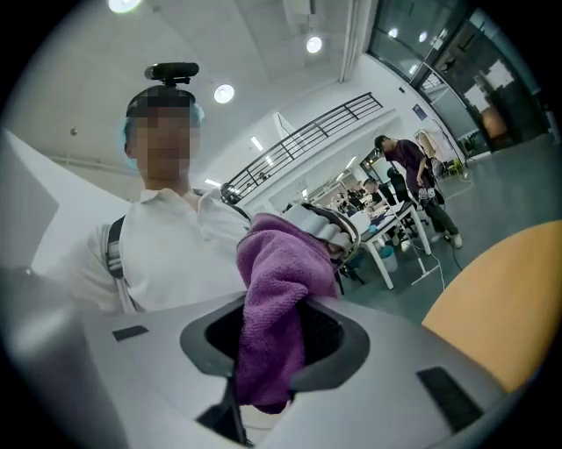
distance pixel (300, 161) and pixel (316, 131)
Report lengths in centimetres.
Roughly 129.3 centimetres
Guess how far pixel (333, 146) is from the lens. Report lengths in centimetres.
Roughly 315.1 centimetres
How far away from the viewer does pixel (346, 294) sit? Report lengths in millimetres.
Roughly 1675 millimetres
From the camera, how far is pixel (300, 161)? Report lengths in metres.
Roughly 3.303 metres
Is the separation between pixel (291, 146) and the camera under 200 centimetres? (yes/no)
No
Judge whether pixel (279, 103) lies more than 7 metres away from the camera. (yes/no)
No
